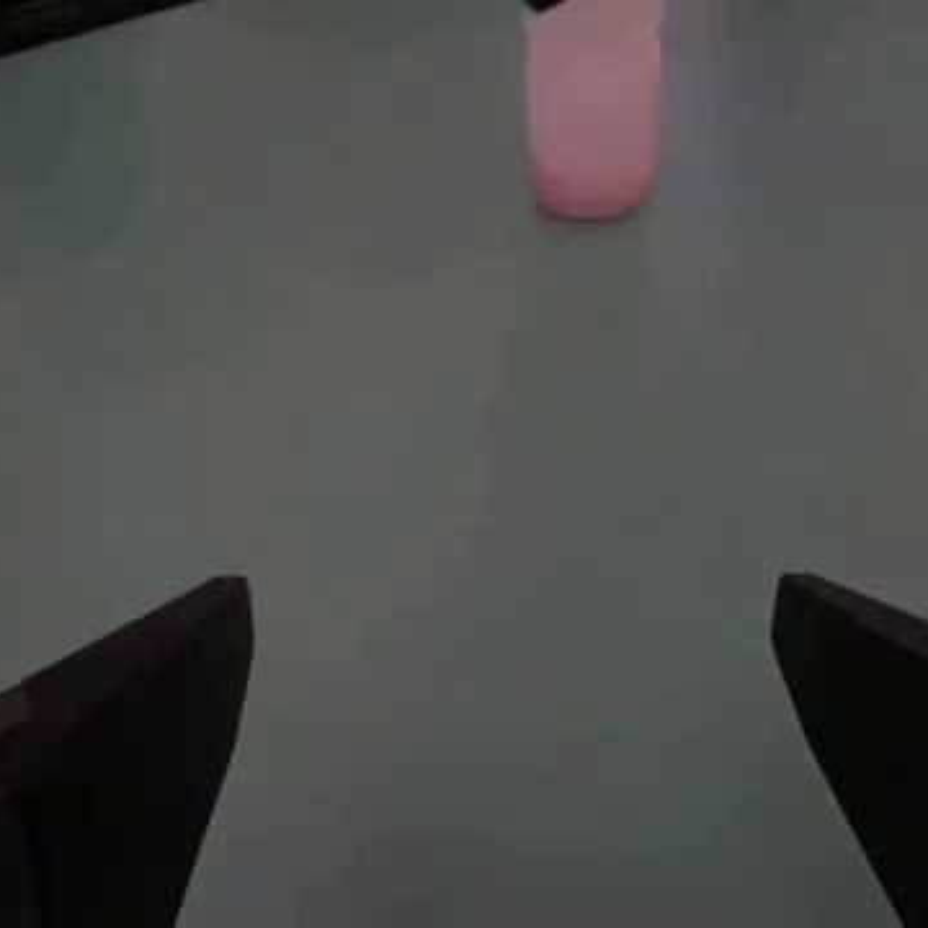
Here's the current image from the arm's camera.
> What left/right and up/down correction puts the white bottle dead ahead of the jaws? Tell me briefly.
33 millimeters to the right and 72 millimeters up.
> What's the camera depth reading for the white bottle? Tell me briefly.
Somewhere near 204 millimeters.
